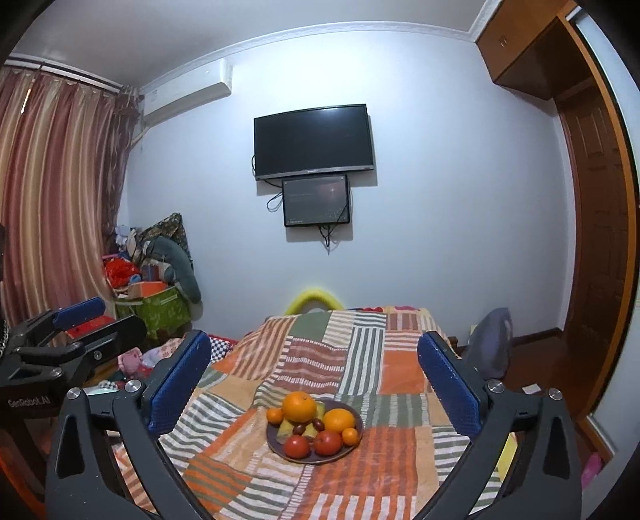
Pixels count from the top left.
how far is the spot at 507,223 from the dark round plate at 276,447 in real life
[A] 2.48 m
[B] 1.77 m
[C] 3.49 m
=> B
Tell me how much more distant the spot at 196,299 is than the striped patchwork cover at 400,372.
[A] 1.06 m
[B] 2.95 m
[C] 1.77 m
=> A
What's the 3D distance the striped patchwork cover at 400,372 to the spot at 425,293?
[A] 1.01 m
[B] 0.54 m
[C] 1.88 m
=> A
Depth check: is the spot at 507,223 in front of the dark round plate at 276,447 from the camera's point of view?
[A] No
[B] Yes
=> A
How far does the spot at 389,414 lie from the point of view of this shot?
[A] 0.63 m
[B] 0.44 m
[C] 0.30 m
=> B
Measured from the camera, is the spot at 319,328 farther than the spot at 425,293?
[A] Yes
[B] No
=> B
